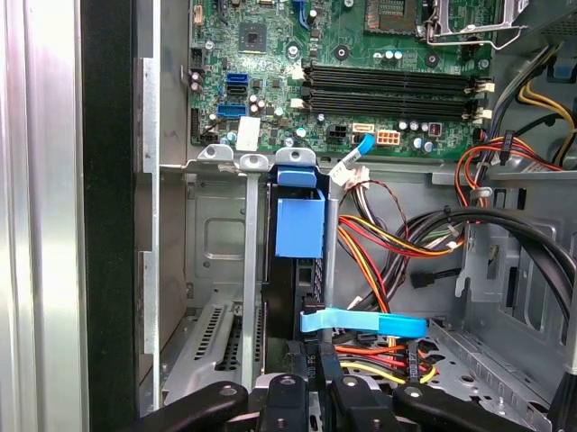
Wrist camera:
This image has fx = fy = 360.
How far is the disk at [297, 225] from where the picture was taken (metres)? 0.158m
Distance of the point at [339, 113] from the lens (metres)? 0.287m
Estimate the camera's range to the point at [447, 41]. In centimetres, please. 28.5cm
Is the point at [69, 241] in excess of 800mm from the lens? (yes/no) no
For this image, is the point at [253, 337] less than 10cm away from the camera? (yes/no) no
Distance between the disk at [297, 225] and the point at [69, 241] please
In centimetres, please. 24.9cm
